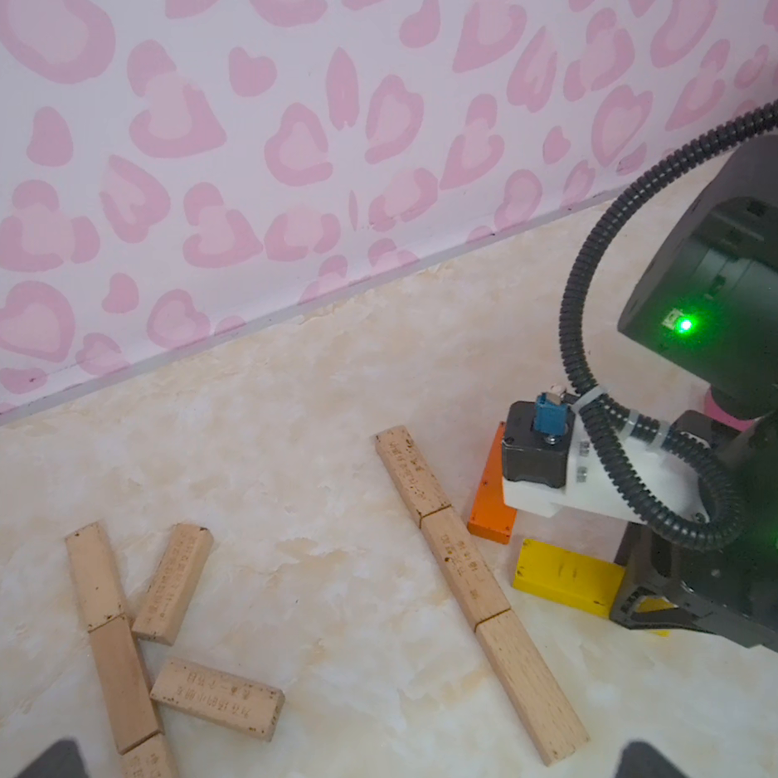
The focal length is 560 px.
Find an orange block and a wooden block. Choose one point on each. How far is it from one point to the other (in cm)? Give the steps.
Orange block: pixel (490, 523), depth ≈ 37.1 cm
Wooden block: pixel (225, 699), depth ≈ 32.0 cm
Difference across the image ≈ 18.7 cm
Depth difference = 37.1 - 32.0 = 5.1 cm
Total distance = √(difference across the image² + depth difference²) = √(18.7² + 5.1²) = 19.4 cm
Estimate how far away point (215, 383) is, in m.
0.496
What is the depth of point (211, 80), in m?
0.419
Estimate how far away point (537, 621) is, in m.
0.344
